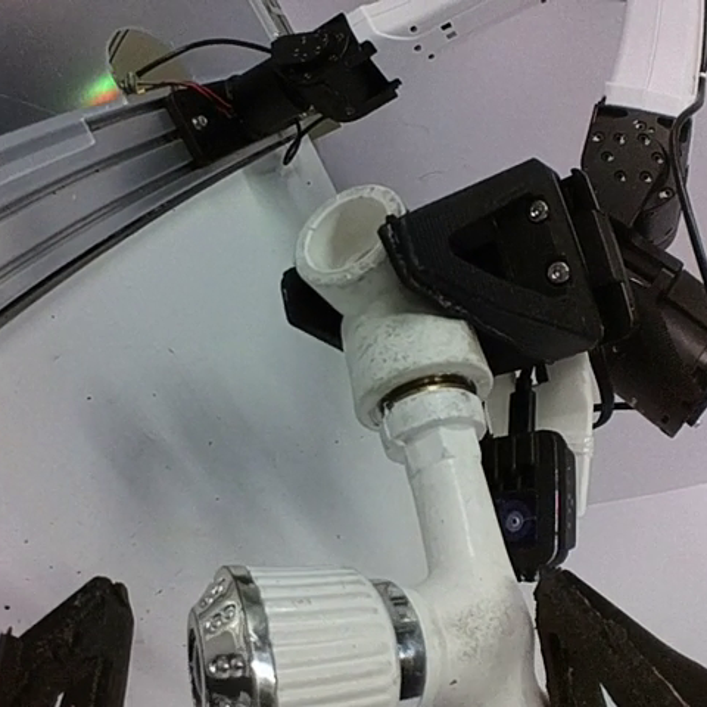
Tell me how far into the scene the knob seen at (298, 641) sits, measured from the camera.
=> around 7.0 cm
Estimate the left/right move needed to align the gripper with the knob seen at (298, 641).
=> left: 0.7 cm
